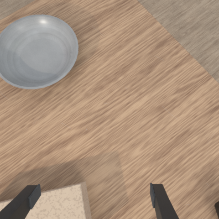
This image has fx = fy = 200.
<question>Tell me if the spot at x=133, y=142 is farther away than the bowl near x=35, y=51.</question>
<answer>no</answer>
<question>Tell me if the spot at x=203, y=14 is farther away than the spot at x=59, y=31.</question>
<answer>yes</answer>
<question>Tell me if the spot at x=101, y=42 is farther away than the spot at x=14, y=164.</question>
<answer>yes</answer>
<question>Tell me if the spot at x=147, y=70 is farther away than the spot at x=208, y=22.</question>
<answer>no</answer>
<question>How far are the bowl near x=35, y=51 and the spot at x=14, y=164 from each other, in millimetres?</question>
<answer>163 millimetres</answer>
<question>Estimate, in the real 3D scene, the distance from the spot at x=208, y=22 to the spot at x=203, y=14. Measure in millimetres.</question>
<answer>52 millimetres</answer>
